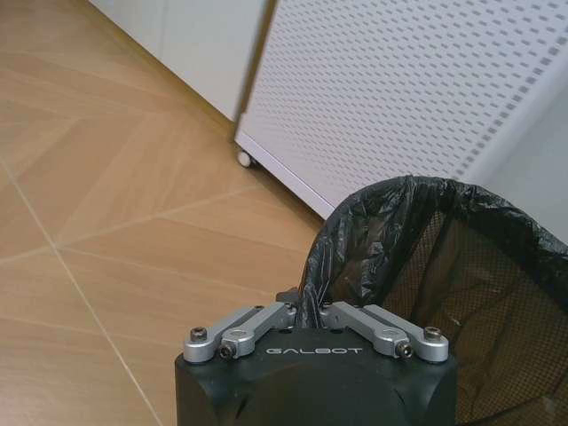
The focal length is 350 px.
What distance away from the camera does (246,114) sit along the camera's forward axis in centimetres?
91.1

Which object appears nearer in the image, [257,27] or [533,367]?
[533,367]

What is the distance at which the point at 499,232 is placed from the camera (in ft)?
0.803

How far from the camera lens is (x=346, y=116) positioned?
71.7cm

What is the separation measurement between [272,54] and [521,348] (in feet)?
2.466

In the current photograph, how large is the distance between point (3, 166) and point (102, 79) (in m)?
0.516

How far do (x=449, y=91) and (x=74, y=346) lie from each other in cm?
70.0

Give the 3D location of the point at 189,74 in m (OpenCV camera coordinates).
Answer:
(-0.294, -0.438, 1.062)

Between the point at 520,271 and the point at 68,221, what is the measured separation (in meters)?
0.707

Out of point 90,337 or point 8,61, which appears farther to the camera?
point 8,61

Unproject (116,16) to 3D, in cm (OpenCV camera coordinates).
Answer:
(-59.6, -71.3, 121.9)

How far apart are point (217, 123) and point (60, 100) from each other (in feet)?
1.412

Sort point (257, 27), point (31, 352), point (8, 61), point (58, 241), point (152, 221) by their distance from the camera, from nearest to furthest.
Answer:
point (31, 352)
point (58, 241)
point (152, 221)
point (257, 27)
point (8, 61)

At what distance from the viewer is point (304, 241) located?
836mm

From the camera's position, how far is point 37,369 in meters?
0.458

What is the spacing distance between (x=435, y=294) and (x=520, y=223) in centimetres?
7.7

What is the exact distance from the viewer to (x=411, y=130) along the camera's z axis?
63.8 centimetres

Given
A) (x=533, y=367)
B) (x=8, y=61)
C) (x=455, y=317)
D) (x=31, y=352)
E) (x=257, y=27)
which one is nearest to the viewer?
(x=533, y=367)

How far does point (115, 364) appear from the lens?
0.495 meters

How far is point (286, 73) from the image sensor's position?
787 mm

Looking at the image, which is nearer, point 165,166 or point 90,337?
point 90,337

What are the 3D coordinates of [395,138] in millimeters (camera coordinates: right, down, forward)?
(207, -153, 662)

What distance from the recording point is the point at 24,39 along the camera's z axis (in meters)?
1.128
